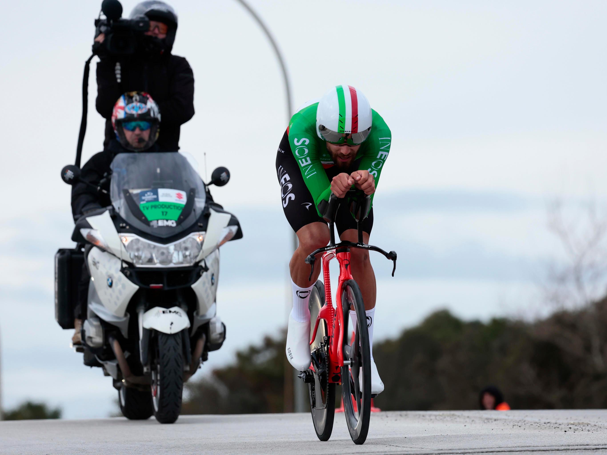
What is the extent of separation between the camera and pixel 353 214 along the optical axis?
11.0 m

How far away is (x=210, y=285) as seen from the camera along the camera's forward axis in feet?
53.5

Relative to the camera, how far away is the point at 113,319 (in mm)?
15905

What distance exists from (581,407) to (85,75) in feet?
184

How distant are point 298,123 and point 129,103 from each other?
230 inches

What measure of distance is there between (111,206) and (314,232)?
200 inches

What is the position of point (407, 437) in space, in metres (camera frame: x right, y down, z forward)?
(0.64, 1.29, 11.77)

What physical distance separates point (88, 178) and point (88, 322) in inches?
73.5

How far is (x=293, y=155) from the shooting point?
1220 cm

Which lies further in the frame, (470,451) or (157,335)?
(157,335)

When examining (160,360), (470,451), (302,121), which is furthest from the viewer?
(160,360)

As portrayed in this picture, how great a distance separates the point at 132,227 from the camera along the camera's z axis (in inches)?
635

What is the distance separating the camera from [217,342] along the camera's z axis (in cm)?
1681

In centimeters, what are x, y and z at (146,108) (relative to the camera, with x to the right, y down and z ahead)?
(-142, -108, 1736)

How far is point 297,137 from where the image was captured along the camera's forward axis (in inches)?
455

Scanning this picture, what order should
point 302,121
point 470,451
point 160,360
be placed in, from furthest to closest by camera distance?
point 160,360 > point 302,121 > point 470,451

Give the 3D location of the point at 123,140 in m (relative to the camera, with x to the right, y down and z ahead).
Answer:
(-1.65, -0.80, 17.66)

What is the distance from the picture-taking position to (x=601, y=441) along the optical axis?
33.4 ft

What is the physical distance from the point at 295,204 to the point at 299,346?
0.91 meters

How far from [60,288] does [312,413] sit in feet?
18.8

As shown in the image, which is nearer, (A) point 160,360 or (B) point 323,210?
(B) point 323,210

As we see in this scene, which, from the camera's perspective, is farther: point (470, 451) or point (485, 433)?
point (485, 433)

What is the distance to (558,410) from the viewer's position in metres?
18.9
